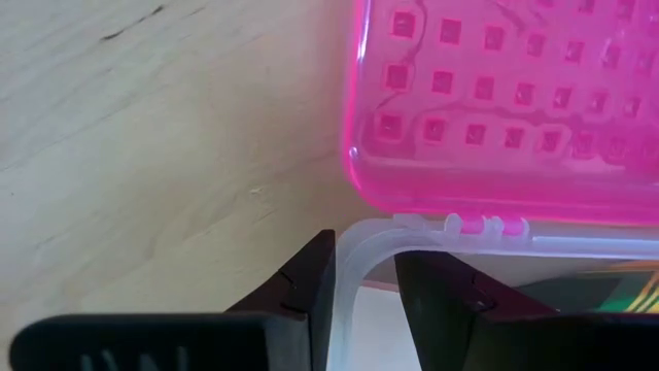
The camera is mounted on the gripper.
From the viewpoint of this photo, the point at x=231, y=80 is 108 mm away.
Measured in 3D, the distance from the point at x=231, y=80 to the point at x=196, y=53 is 13 mm.
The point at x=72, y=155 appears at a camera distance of 103 mm.
